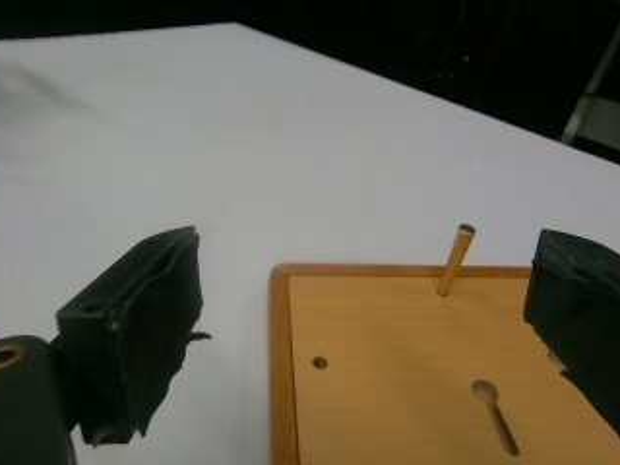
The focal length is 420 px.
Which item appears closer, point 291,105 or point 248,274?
point 248,274

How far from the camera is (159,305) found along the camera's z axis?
0.074 metres

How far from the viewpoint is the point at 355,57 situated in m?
1.668

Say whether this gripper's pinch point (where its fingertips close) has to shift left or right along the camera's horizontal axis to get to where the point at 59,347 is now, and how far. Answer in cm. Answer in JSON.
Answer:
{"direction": "left", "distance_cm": 4.9}

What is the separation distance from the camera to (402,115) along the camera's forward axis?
0.469 m

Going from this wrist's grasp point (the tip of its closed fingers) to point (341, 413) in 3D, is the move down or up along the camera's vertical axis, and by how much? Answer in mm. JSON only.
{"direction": "down", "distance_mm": 60}

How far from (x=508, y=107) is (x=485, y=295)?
1683 millimetres

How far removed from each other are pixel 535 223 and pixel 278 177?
0.201 m

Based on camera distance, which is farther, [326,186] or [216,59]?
[216,59]

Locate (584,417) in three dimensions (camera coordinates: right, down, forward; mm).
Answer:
(109, 74, 164)

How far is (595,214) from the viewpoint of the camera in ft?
1.107

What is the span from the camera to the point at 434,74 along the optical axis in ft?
5.891

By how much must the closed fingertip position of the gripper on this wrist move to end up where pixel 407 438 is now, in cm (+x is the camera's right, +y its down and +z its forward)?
(2.3, 6.8, 3.7)

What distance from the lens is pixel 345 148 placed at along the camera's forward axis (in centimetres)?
38.4

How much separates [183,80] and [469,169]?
32.7 cm

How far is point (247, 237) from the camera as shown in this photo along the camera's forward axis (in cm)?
26.7

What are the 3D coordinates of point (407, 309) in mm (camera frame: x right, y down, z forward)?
(47, 37, 201)

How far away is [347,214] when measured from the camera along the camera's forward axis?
0.984ft

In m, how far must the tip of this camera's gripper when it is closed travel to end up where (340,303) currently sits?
0.092

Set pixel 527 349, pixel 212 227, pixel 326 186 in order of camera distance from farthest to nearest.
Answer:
pixel 326 186, pixel 212 227, pixel 527 349

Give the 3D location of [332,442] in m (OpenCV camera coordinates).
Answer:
(0.008, 0.073, 0.146)

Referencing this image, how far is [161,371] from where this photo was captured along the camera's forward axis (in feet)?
0.244

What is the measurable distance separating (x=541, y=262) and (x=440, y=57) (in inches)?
75.36

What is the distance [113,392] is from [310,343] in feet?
0.399

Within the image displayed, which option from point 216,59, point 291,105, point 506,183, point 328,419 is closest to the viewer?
point 328,419

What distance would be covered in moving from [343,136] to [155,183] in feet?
0.599

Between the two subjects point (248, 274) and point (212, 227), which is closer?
point (248, 274)
